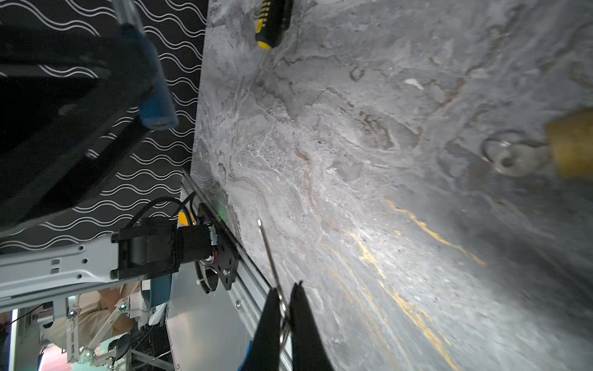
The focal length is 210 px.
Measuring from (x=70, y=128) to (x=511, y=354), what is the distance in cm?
22.3

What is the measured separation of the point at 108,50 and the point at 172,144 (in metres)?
0.57

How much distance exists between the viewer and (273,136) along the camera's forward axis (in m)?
0.28

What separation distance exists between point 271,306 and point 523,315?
0.426ft

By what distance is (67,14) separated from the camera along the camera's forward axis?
407 mm

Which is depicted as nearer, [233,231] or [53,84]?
[53,84]

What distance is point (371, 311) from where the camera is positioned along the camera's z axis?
16.7 centimetres

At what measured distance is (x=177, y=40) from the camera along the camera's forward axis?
0.53 meters

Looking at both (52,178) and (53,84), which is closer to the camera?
(52,178)

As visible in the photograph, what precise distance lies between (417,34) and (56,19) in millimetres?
626

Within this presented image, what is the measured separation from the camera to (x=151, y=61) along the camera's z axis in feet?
0.29

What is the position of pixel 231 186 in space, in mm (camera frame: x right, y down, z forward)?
(-97, 11, 370)

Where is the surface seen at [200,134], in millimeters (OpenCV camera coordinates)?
(-214, -107, 515)

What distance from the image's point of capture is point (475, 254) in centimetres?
11.9

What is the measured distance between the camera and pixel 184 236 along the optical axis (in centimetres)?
36.4

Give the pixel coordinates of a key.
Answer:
[268,253]

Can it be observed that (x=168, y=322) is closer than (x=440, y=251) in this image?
No

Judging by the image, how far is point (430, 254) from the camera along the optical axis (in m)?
0.14
